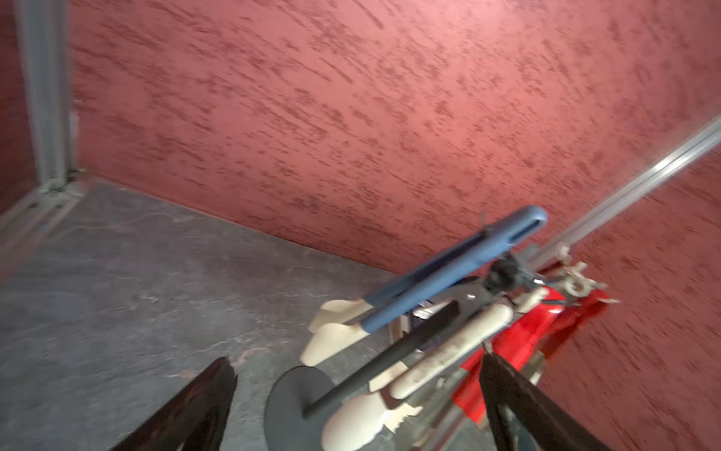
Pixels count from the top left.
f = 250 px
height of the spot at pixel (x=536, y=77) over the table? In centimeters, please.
56.4cm
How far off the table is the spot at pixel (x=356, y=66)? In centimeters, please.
40.1cm
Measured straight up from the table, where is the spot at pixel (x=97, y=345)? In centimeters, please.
0.0cm
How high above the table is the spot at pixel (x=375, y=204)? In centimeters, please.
18.7cm
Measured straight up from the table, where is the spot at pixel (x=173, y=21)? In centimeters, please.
30.7cm
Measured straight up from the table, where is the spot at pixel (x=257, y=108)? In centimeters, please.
25.5cm
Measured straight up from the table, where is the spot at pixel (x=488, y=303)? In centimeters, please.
37.6cm
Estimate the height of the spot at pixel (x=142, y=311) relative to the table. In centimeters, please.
0.0cm
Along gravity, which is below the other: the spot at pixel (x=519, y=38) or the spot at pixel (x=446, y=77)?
The spot at pixel (x=446, y=77)
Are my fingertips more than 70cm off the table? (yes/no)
No
